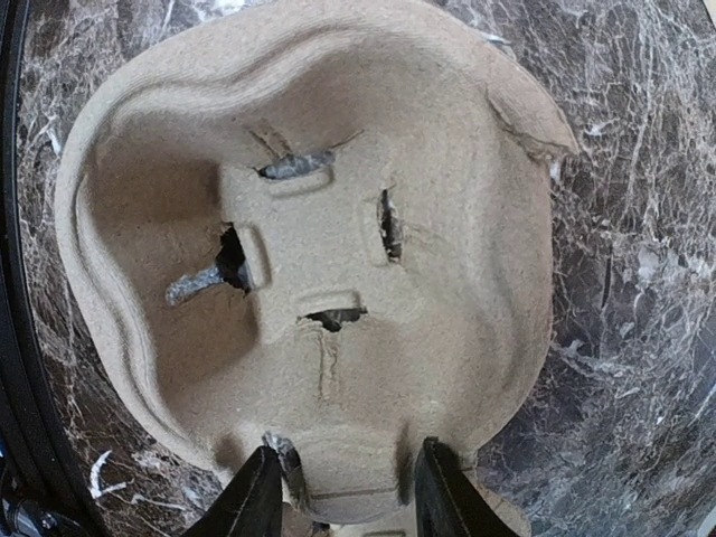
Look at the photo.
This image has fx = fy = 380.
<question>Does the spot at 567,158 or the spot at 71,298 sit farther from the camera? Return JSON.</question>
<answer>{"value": "spot at 71,298"}</answer>
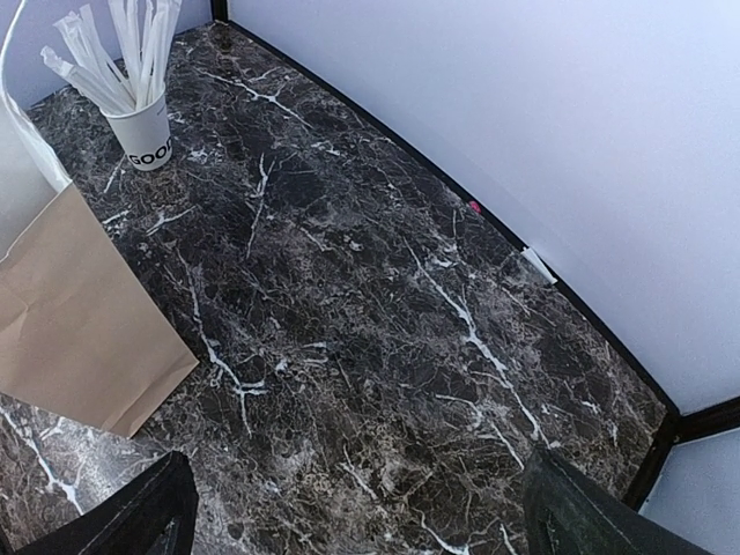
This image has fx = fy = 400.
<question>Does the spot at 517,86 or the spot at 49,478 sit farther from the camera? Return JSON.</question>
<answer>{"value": "spot at 517,86"}</answer>
